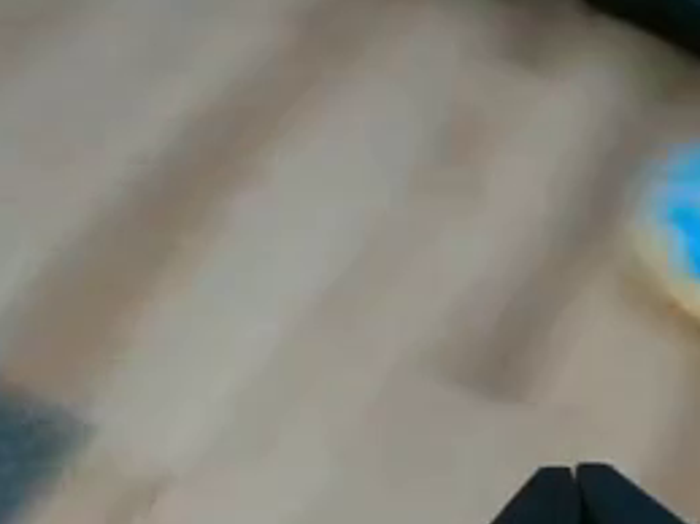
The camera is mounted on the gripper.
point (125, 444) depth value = 293mm
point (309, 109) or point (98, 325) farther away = point (309, 109)
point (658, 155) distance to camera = 378mm
